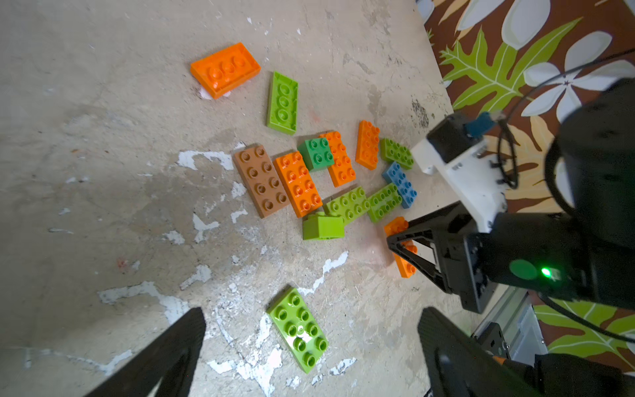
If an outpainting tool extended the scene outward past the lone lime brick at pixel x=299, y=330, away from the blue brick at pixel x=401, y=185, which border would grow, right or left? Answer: left
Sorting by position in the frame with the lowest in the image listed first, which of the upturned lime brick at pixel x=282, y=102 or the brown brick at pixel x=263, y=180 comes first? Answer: the brown brick
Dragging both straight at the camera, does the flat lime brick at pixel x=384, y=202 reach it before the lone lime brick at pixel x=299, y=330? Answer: no
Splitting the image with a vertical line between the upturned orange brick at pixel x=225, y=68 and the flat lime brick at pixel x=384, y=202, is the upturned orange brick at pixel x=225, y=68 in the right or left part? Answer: left
